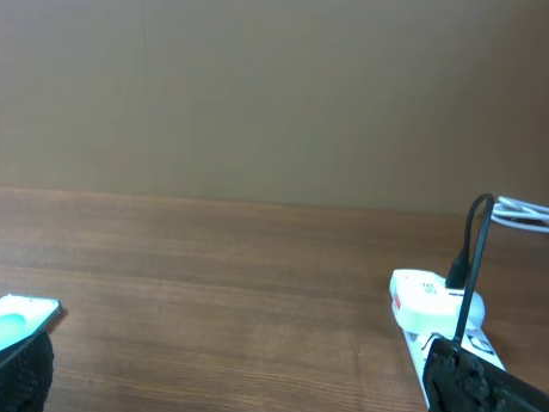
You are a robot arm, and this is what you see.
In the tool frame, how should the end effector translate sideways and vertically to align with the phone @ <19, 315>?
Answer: The alignment correction needed for the phone @ <19, 315> in the gripper's frame is 211 millimeters left and 170 millimeters down.
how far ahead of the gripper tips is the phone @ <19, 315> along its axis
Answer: The forward distance from the fingertips along the gripper's pointing direction to the phone @ <19, 315> is 220 millimeters.
